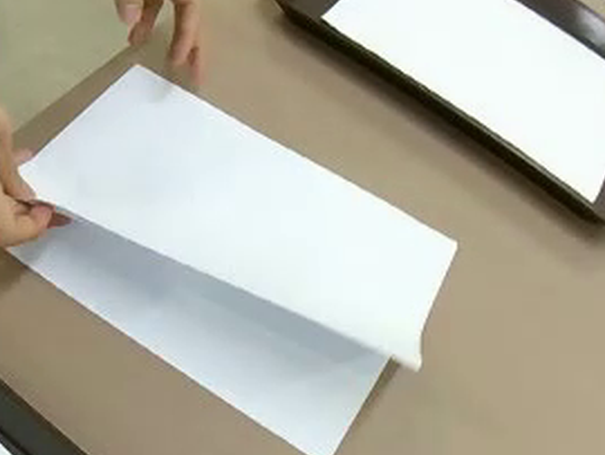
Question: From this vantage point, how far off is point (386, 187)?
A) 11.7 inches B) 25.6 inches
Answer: B

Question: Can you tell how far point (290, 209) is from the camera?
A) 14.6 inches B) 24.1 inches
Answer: B

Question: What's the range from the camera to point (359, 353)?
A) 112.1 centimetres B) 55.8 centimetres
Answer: B

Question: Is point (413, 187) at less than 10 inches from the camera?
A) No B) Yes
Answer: A

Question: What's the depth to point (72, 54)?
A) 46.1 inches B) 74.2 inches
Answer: B

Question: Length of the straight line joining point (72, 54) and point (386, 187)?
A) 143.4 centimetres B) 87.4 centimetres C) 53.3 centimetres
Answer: A

